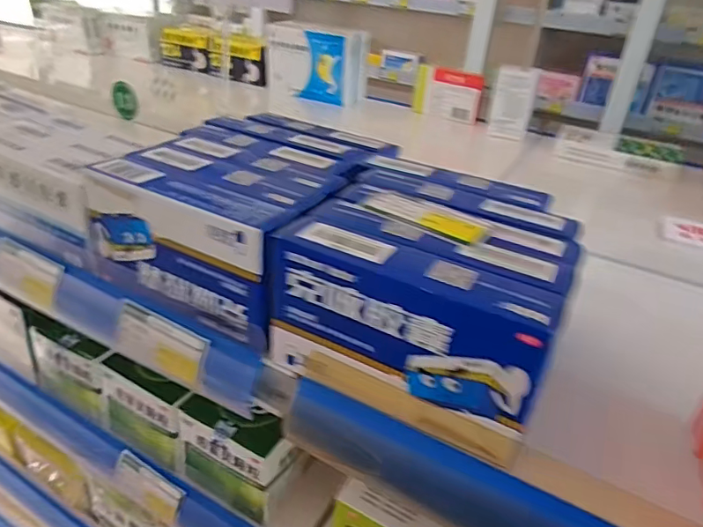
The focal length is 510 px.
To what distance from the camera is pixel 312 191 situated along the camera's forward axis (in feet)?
1.019

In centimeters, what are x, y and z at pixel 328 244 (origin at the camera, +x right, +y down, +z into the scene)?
(-1.1, -0.9, 24.9)

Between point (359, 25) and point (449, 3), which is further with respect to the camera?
point (359, 25)

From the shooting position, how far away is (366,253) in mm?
246

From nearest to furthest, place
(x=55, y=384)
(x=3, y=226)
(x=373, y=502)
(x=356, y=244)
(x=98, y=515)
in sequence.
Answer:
(x=356, y=244) < (x=373, y=502) < (x=3, y=226) < (x=55, y=384) < (x=98, y=515)

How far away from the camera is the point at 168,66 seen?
102.5 centimetres

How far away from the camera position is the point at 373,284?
9.29 inches

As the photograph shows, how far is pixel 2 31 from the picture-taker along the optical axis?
4.733 ft

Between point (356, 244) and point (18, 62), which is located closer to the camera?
point (356, 244)

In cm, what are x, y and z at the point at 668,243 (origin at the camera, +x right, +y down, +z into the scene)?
(27.3, -1.7, 44.0)

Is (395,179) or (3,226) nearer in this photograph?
(395,179)

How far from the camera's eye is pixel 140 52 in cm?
104.9

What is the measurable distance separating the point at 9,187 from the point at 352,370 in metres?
0.293

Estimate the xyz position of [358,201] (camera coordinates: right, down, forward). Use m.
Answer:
(0.004, -0.037, 0.300)

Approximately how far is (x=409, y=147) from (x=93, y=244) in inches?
23.05

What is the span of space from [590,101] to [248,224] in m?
1.429

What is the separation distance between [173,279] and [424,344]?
164 mm

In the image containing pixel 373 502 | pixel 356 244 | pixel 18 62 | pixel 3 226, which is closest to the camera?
pixel 356 244

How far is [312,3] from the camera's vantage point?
179.8 centimetres

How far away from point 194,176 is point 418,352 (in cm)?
17.7

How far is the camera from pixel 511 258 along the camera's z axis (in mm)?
251

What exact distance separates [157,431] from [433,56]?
1.564 metres

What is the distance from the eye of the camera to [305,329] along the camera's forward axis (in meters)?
0.271
